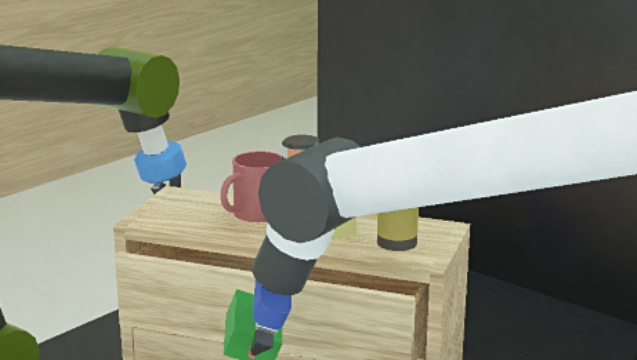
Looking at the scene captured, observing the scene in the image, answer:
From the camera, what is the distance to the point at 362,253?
54.69 inches

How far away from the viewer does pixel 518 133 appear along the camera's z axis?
3.120ft

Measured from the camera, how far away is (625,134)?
0.89 m

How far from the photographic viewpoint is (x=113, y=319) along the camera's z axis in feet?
5.88

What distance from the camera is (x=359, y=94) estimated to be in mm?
2054

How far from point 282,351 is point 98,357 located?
412mm

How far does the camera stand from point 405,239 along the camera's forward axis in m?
1.39

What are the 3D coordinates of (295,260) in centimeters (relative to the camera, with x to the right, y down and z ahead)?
(-2.5, 8.6, 114.7)

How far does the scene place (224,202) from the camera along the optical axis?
1.46 meters

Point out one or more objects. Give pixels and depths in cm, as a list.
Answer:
- mug [248,184]: 146.9 cm

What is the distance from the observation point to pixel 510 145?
3.123ft

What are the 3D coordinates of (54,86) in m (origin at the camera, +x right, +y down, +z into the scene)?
(-0.363, -0.130, 1.460)
